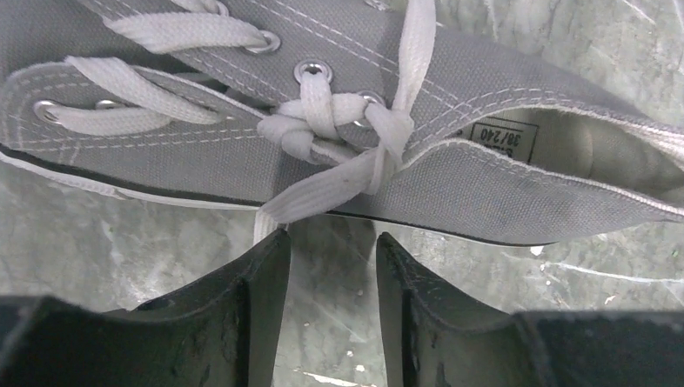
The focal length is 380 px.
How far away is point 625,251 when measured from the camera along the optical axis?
169 mm

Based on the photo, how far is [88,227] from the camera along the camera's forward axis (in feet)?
0.49

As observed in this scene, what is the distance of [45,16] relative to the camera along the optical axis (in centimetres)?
9.8

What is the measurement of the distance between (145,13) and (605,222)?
14.1 cm

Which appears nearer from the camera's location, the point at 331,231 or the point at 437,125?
the point at 437,125

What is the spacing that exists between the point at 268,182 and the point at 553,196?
0.284 feet

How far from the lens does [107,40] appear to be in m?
0.10

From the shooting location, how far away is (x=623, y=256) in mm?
169

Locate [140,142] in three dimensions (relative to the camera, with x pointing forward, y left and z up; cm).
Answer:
(11.2, 6.0, 1.5)

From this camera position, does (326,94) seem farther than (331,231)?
No

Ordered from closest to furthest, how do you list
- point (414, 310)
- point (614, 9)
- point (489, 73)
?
1. point (414, 310)
2. point (489, 73)
3. point (614, 9)

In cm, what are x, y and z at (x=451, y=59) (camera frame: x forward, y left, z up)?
(9.7, -2.8, 3.5)

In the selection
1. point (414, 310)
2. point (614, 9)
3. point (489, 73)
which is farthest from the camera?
point (614, 9)

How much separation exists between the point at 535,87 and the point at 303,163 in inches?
2.51

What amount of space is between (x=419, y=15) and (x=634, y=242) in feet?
0.50

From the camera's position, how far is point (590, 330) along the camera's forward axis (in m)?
0.03

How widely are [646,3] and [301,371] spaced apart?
0.706 ft

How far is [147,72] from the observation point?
95 mm

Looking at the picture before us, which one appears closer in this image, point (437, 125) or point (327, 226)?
point (437, 125)

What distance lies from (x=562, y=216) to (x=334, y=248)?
3.37 inches

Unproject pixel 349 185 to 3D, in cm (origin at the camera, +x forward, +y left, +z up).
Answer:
(8.8, -0.2, 0.2)

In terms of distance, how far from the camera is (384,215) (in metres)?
0.12

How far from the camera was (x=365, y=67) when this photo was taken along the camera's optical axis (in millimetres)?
95
